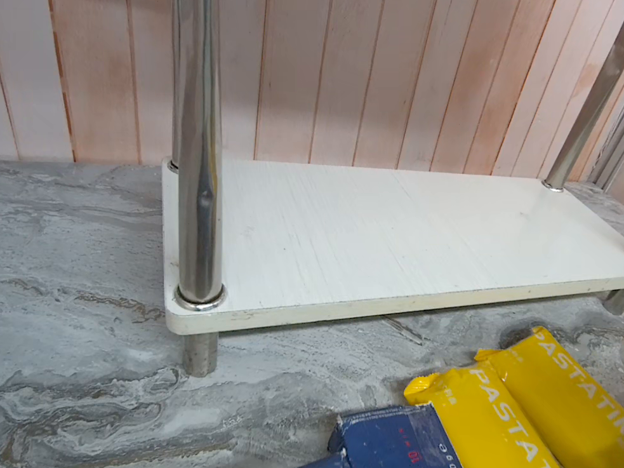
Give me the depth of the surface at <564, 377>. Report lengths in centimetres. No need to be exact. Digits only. 31
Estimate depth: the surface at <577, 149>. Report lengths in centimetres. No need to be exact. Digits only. 48
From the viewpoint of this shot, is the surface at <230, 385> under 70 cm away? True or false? True
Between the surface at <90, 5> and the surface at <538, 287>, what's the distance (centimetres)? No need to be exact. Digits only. 48
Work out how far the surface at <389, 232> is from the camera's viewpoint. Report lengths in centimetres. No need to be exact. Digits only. 37
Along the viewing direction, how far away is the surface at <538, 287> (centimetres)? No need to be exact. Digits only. 34
